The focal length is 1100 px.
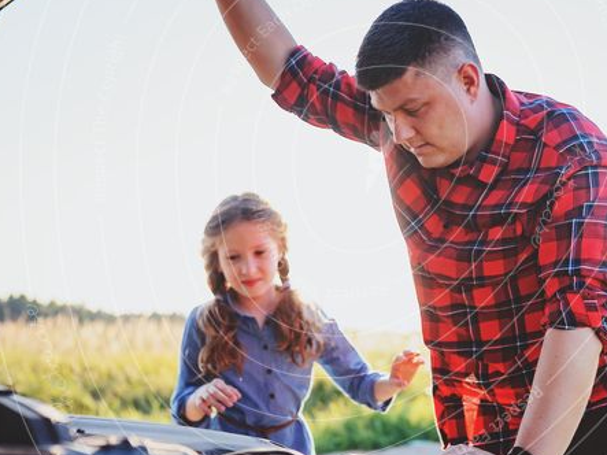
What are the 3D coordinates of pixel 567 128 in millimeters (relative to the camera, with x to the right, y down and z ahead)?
(412, -154, 1680)

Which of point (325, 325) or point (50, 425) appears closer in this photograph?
point (50, 425)

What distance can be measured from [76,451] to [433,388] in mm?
782

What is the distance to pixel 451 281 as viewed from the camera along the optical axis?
1.76 metres

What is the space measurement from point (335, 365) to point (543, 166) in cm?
49

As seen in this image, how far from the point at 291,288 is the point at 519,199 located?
0.42 metres

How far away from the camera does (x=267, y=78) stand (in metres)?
1.85

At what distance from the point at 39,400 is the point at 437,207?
766mm

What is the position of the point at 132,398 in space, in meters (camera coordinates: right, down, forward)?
(-0.29, 0.29, 1.89)

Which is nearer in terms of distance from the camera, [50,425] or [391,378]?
[50,425]

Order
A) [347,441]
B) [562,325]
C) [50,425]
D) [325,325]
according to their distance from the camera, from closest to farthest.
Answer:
[50,425] → [562,325] → [325,325] → [347,441]

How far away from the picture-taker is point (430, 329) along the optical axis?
180cm

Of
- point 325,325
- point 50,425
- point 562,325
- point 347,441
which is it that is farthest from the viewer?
point 347,441

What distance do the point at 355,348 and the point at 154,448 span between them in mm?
654

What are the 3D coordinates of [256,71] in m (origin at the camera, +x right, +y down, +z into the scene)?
(-0.08, -0.26, 1.85)

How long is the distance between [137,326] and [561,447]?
2.48 feet

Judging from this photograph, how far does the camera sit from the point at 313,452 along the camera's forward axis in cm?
179

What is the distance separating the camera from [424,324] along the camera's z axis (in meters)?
1.81

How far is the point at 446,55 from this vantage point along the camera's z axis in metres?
1.67

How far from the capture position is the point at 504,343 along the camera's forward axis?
1698 millimetres

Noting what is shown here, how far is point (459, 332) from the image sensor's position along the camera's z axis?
1760mm

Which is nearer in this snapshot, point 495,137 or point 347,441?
point 495,137

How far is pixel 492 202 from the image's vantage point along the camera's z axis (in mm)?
1697
